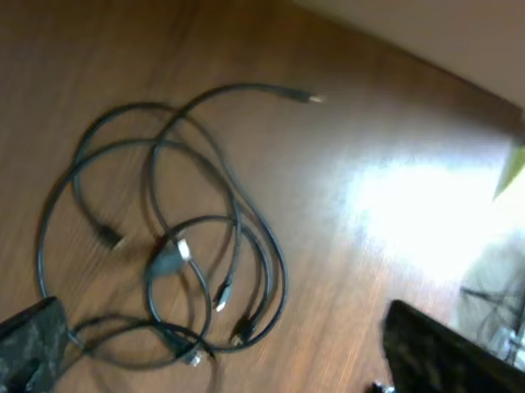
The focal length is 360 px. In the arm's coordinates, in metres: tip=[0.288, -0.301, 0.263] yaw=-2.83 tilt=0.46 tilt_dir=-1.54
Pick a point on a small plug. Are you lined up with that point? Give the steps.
Small plug: pixel (226, 288)
Where the gripper would land: (186, 231)
Error right in the image ≈ 0.044 m
Error up in the image ≈ -0.060 m
Image right, in the arm's axes = (cos(yaw), sin(yaw)) = (cos(-2.83), sin(-2.83)) = (-0.952, -0.307)
Image up, in the arm's axes = (-sin(yaw), cos(yaw)) = (0.307, -0.952)
Move = error right × image right + error up × image up = 0.044 × (-0.952, -0.307) + (-0.060) × (0.307, -0.952) = (-0.060, 0.044) m
Target = tip + move = (0.288, -0.301) + (-0.060, 0.044) = (0.228, -0.257) m
Distance to move = √((-0.060)² + 0.044²) = 0.074 m
Lined up (within 0.02 m)? 0.074 ≥ 0.02, so no
